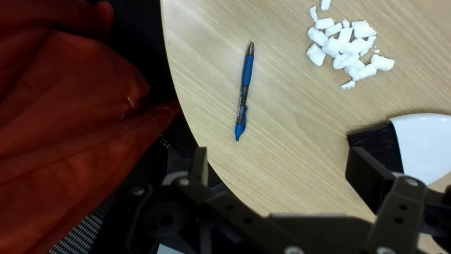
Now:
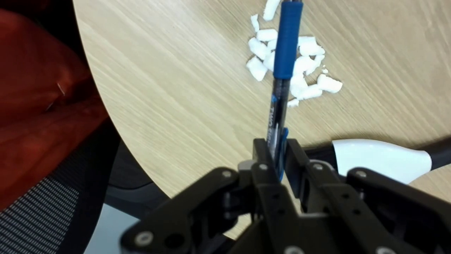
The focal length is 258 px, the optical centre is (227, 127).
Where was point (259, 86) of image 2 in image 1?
[317, 72]
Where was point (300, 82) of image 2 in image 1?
[356, 62]
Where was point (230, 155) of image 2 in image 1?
[292, 143]
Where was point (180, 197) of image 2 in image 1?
on the gripper
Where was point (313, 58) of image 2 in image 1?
[366, 39]
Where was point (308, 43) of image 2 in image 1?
[360, 26]
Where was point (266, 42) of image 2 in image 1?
[324, 30]
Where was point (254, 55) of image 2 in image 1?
[313, 43]
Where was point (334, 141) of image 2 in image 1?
[391, 119]
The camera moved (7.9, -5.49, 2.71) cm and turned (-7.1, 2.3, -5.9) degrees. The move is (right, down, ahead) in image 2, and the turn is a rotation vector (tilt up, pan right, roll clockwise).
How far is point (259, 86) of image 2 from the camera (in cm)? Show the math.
In image 1: (317, 72)
Lens distortion: small
Corrected for the turn = (317, 72) rotated by (7.1, -2.3, 5.9) degrees = (315, 48)
Disparity in x = 315 - 259 = 56 px
Pixels from centre = 315 - 227 = 88 px
Depth = (focal length · move right - pixels from centre · move ahead) / disparity = (258 · 7.9 - 88 · 2.71) / 56 = (2038.2 - 238.48) / 56 = 1799.72 / 56 = 32.1 cm
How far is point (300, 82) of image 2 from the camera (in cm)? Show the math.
In image 1: (356, 62)
Lens distortion: small
Corrected for the turn = (356, 62) rotated by (7.1, -2.3, 5.9) degrees = (355, 42)
Disparity in x = 355 - 300 = 55 px
Pixels from centre = 355 - 227 = 128 px
Depth = (focal length · move right - pixels from centre · move ahead) / disparity = (258 · 7.9 - 128 · 2.71) / 55 = (2038.2 - 346.88) / 55 = 1691.32 / 55 = 30.8 cm
